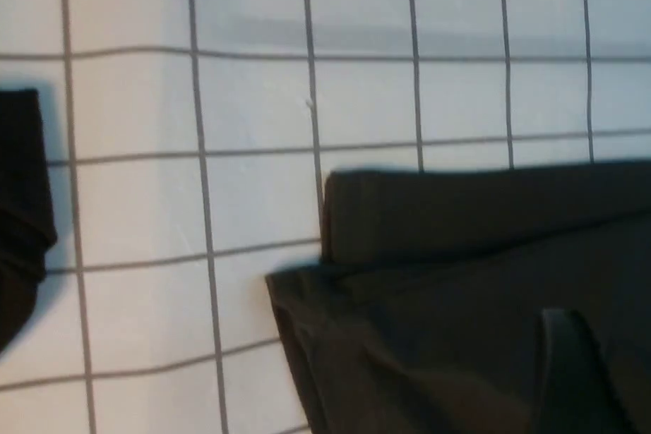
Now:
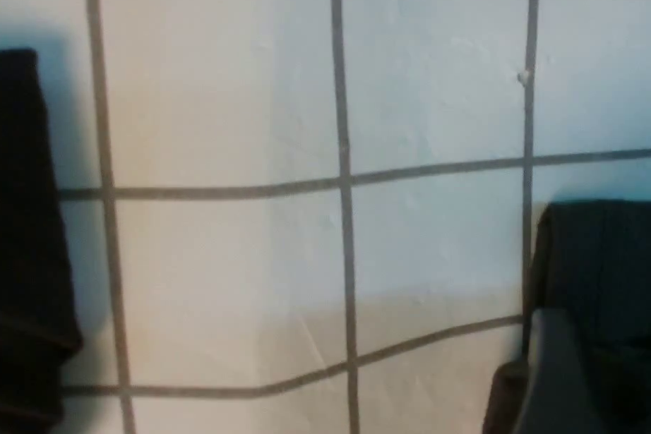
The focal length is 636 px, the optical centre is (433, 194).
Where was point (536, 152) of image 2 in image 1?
[321, 143]
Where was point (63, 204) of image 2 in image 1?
[49, 168]
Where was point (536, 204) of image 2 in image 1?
[323, 172]
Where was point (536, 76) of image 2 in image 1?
[317, 103]
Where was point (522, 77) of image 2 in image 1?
[309, 103]
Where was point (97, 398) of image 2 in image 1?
[65, 277]
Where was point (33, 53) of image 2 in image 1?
[36, 91]
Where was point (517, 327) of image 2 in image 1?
[317, 245]
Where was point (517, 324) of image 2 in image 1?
[317, 244]
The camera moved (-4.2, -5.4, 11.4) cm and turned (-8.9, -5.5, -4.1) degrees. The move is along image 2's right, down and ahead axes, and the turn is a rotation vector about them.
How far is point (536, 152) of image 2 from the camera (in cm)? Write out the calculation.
Match in image 1: (321, 143)
Lens distortion: small
Corrected for the turn = (321, 143) rotated by (8.9, 5.5, 4.1) degrees = (389, 37)
Shift in x = 389 - 536 = -147 px
Pixels from centre = 389 - 433 = -44 px
Depth = (focal length · move right - pixels from centre · move ahead) / shift = (636 · (-4.2) - (-44) · 11.4) / (-147) = (-2671.2 - (-501.6)) / (-147) = -2169.6 / (-147) = 14.8 cm
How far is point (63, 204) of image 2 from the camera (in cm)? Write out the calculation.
Match in image 1: (49, 168)
Lens distortion: small
Corrected for the turn = (49, 168) rotated by (8.9, 5.5, 4.1) degrees = (127, 47)
Shift in y = 47 - 204 = -157 px
Pixels from centre = 47 - 194 = -147 px
Depth = (focal length · move down - pixels from centre · move ahead) / shift = (636 · (-5.4) - (-147) · 11.4) / (-157) = (-3434.4 - (-1675.8)) / (-157) = -1758.6 / (-157) = 11.2 cm
